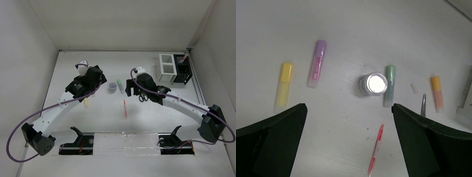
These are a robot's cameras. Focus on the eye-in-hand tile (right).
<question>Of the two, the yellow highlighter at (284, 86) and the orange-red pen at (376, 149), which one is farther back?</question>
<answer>The orange-red pen is more distant.</answer>
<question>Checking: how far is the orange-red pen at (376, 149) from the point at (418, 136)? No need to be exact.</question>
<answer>Estimated: 34 centimetres.</answer>
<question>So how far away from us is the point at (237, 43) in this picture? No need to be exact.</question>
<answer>Depth: 31 centimetres.</answer>
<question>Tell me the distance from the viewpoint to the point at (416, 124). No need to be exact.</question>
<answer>The camera is 9 centimetres from the point at (416, 124).</answer>
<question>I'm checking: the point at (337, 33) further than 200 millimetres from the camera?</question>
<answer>Yes.</answer>
